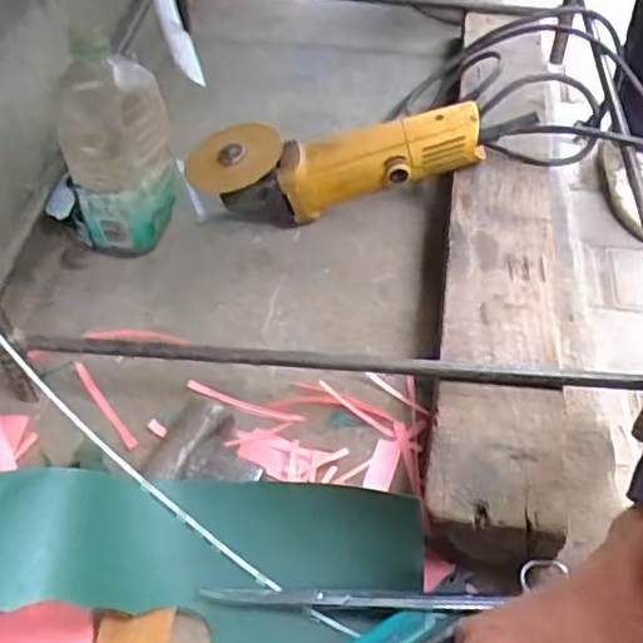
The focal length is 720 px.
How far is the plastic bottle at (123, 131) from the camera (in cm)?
64.2
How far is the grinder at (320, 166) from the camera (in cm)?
72.3
